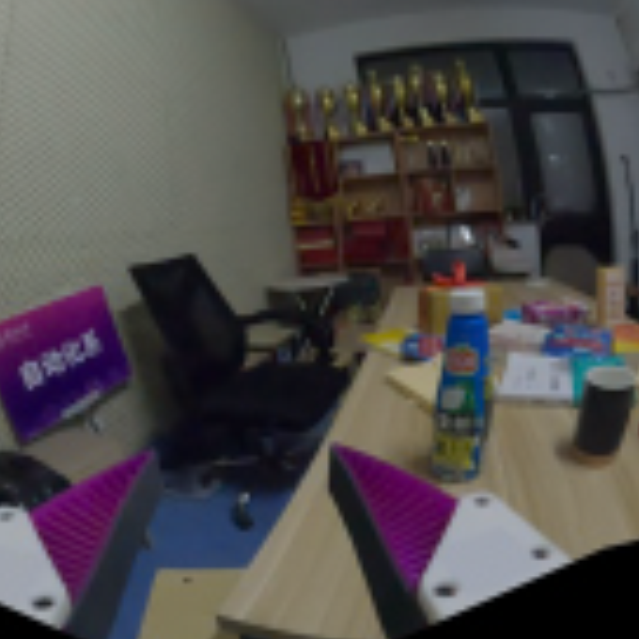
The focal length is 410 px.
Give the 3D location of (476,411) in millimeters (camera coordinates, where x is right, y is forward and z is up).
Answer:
(180, 429, -103)

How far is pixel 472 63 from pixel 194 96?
2723mm

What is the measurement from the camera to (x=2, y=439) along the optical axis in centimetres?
97.8

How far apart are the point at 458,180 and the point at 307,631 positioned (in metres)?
3.616

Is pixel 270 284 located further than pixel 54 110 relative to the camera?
Yes

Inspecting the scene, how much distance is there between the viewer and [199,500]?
1.597 m

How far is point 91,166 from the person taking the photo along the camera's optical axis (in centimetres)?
137.0

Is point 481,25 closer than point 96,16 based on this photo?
No

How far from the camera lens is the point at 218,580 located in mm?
1016

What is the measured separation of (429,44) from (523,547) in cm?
417.2

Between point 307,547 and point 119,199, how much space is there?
5.335 feet

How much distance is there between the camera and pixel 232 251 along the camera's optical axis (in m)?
2.540

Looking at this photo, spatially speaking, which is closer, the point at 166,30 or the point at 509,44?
the point at 166,30

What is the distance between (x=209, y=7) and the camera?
7.034 feet

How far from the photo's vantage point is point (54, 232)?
1211 millimetres

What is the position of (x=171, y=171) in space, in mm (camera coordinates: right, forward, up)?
(-733, 1892, 754)

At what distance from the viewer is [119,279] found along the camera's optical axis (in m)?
1.578

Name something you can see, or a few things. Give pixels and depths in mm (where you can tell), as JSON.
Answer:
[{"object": "dark cup", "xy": [603, 406]}, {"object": "purple sign", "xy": [54, 354], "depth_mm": 1204}, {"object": "shelf", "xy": [406, 157], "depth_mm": 3352}, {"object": "black office chair", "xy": [199, 345], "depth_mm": 1585}, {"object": "wooden table", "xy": [317, 523], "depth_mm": 409}, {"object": "clear plastic bottle", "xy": [462, 397]}]
